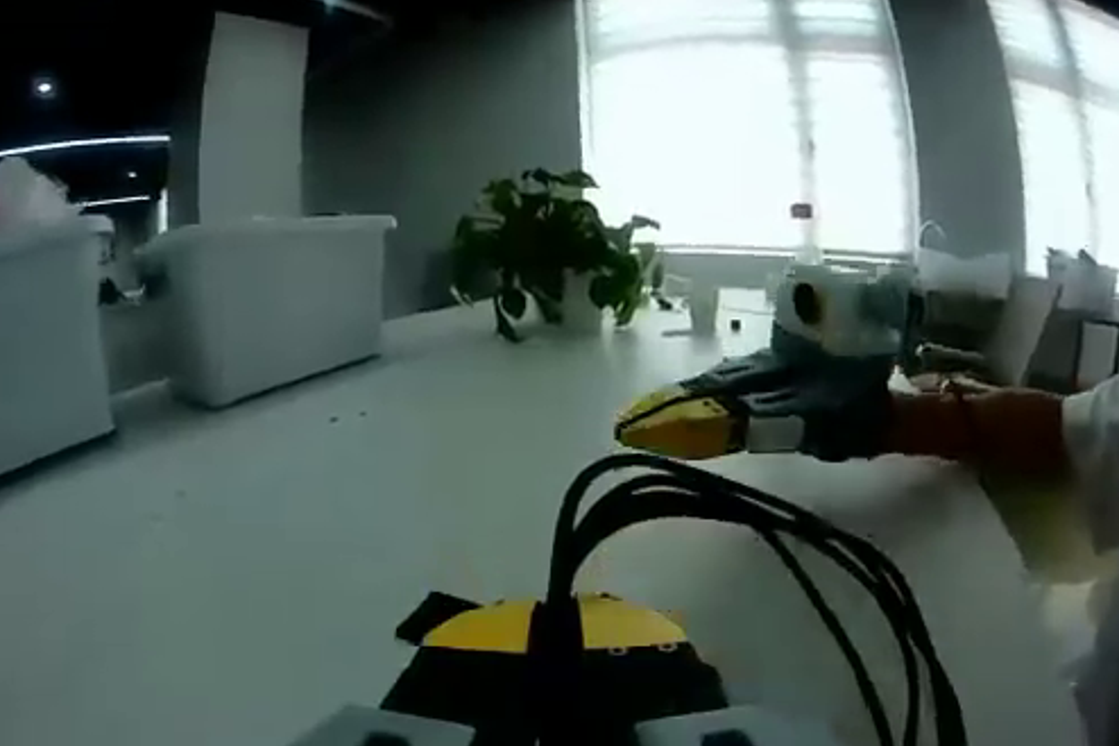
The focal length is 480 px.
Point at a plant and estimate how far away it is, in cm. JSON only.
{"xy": [533, 232], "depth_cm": 84.5}
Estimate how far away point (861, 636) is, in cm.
16.0
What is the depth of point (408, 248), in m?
3.131
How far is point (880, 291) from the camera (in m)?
0.225
